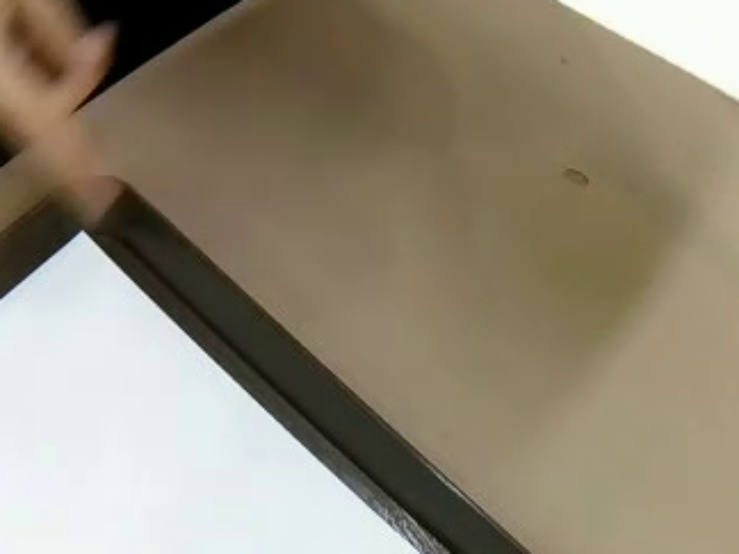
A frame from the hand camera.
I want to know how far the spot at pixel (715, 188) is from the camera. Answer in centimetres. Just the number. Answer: 52.6
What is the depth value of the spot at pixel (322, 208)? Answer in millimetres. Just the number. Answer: 465
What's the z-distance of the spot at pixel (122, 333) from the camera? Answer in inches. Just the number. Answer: 16.0
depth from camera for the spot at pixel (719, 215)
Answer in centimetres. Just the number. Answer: 51.6
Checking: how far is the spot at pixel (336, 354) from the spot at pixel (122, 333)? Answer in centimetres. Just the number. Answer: 11.1
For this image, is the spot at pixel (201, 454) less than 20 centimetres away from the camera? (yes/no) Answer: no
